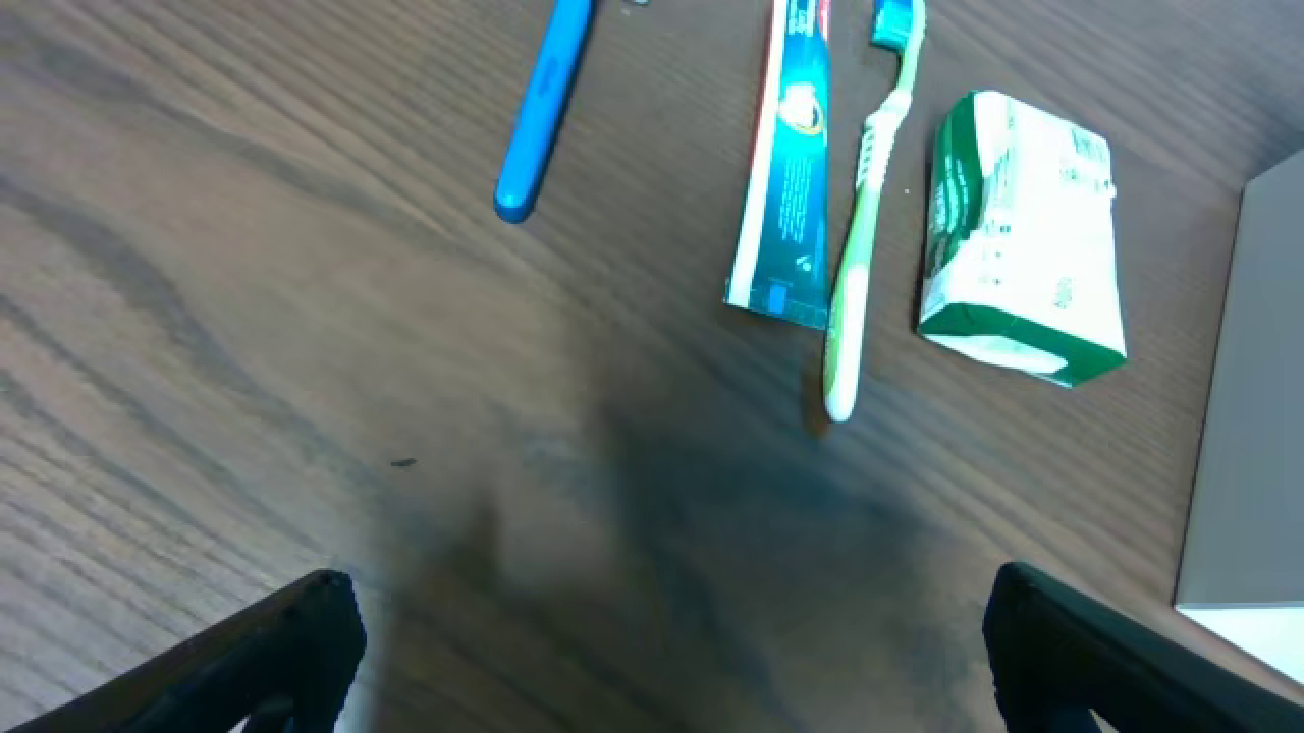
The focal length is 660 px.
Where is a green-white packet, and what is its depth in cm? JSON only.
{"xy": [1021, 282], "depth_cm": 18.6}
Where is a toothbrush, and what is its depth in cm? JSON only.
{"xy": [840, 355], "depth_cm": 19.2}
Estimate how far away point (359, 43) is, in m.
0.209
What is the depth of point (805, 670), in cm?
16.8
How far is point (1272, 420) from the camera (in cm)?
19.8
